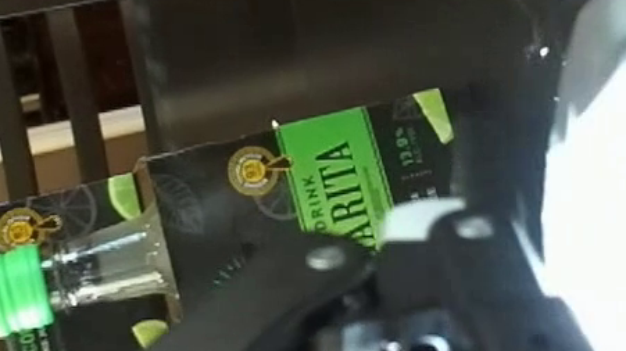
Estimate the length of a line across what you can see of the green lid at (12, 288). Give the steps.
Actual span ≈ 2.4 cm
Edges: (4, 253), (22, 330)
Span in pixels = √((22 - 4)² + (330 - 253)²) = 79 px
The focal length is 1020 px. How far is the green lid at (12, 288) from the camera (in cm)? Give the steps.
Depth = focal length × actual span / span in pixels = 1020 × 2.4 / 79 = 31.0 cm
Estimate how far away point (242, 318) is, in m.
0.108
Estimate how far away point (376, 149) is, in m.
0.334
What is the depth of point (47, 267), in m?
0.317
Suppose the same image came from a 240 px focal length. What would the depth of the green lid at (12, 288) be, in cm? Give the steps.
Depth = focal length × actual span / span in pixels = 240 × 2.4 / 79 = 7.3 cm
